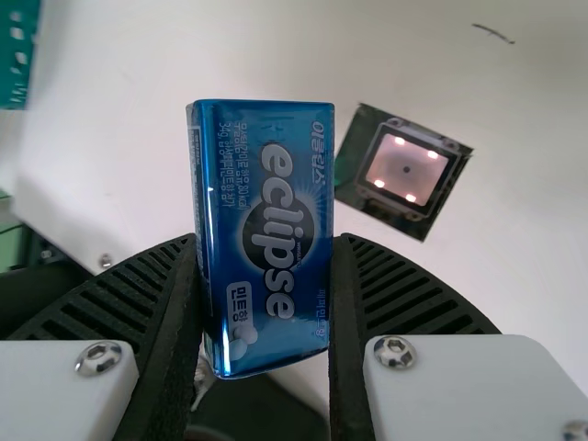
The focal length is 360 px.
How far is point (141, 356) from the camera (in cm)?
6.8
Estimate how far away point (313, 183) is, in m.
0.097
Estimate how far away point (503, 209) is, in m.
0.196
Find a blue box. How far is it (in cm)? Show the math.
Location: (260, 153)
Edges: (260, 101), (260, 371)
Apparent size = 371 - 101 = 270 px
Real size ~ 7.2 cm
Depth = focal length * real size / apparent size = 360 * 7.2 / 270 = 9.6 cm
